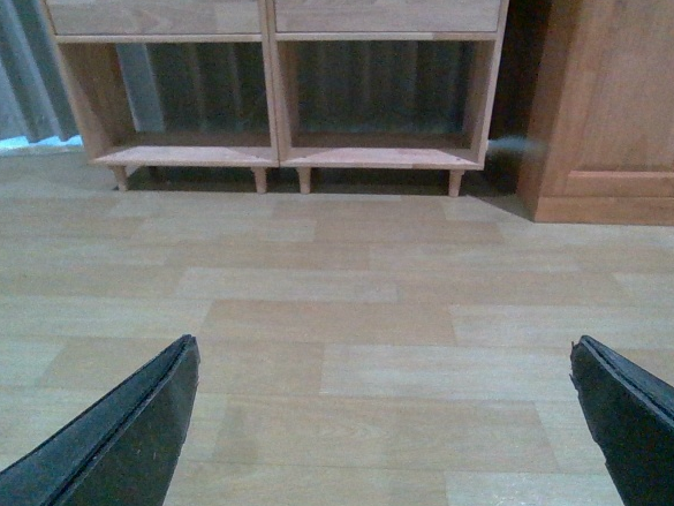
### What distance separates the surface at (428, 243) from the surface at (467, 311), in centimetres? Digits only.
26.1

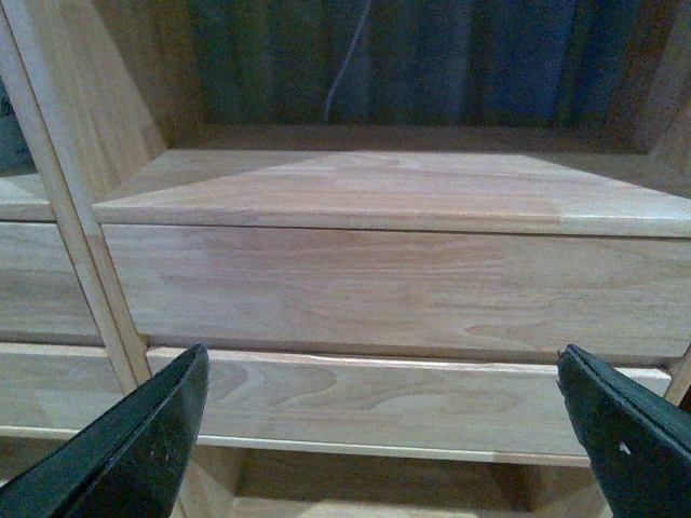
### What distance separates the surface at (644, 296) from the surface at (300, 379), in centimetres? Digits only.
35.0

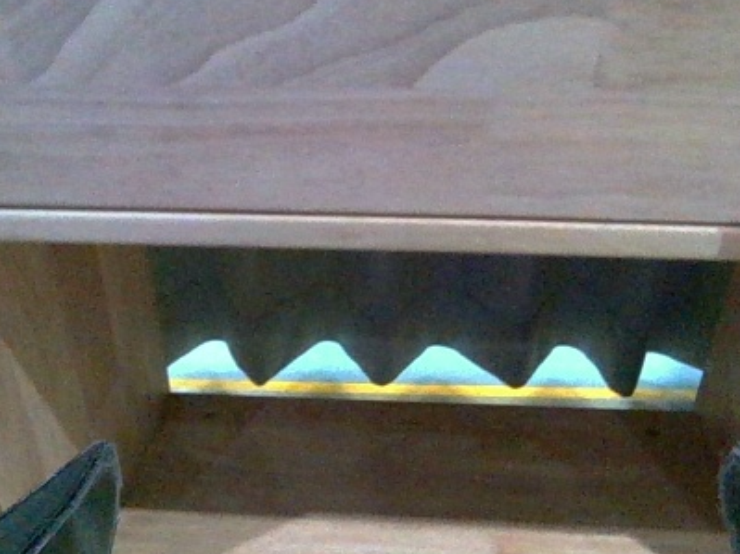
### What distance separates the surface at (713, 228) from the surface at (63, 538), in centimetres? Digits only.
34.7

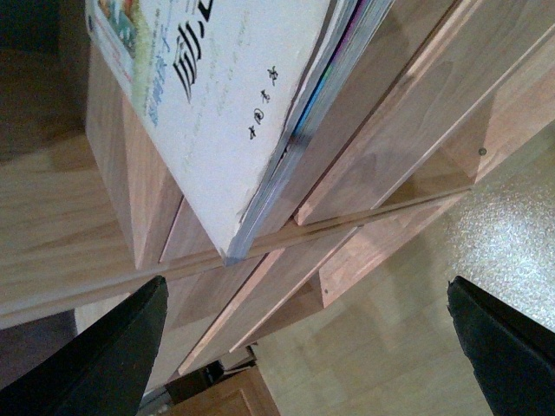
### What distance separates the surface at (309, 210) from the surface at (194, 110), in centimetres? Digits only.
25.6

